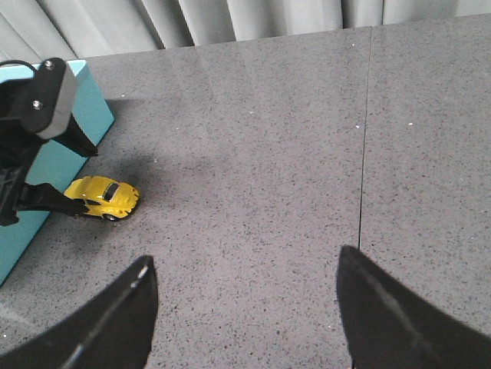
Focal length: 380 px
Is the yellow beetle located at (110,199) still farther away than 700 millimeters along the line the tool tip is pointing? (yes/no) No
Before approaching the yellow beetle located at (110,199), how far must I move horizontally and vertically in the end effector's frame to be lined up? 0.160 meters left, 0.110 meters down
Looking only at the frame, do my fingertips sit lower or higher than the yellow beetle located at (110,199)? Lower
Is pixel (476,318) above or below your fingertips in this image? Below
